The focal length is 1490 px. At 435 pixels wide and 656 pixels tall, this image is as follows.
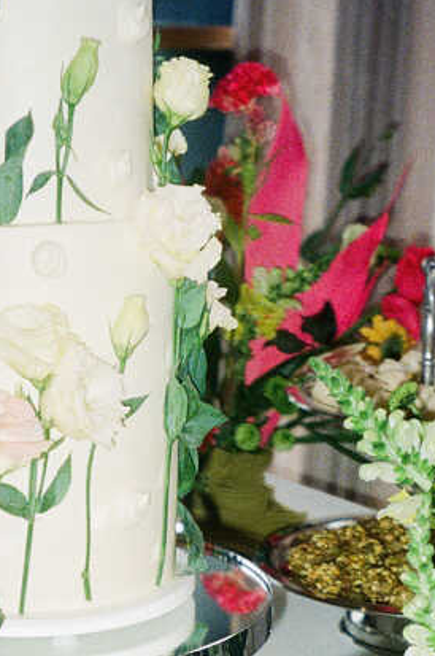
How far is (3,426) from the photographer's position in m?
0.78

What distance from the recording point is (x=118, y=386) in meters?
0.79

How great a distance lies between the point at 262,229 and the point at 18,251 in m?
0.74

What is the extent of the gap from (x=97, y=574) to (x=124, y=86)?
282 millimetres

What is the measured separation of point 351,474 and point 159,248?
7.58 ft

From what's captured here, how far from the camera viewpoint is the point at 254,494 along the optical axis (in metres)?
1.51

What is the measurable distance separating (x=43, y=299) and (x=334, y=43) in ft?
8.02

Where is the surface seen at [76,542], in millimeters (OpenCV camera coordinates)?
(-82, 124, 861)

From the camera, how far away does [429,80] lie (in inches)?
117

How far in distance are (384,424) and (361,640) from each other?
23.1 inches

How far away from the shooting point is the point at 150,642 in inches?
34.0

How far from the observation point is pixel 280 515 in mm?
1551

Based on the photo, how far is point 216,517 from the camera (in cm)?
152

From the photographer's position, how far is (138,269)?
0.86 m

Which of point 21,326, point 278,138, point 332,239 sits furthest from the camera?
point 332,239

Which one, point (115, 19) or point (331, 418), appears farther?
point (331, 418)

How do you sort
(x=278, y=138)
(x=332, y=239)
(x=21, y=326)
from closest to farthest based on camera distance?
1. (x=21, y=326)
2. (x=278, y=138)
3. (x=332, y=239)

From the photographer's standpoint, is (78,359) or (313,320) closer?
(78,359)

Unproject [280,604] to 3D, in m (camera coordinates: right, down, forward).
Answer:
(0.07, 0.28, 1.51)

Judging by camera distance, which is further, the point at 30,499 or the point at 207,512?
the point at 207,512

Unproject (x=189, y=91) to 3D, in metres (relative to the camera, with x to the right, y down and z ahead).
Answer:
(-0.02, -0.13, 0.88)

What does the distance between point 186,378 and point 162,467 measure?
56 millimetres

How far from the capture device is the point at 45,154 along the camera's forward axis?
2.78 feet
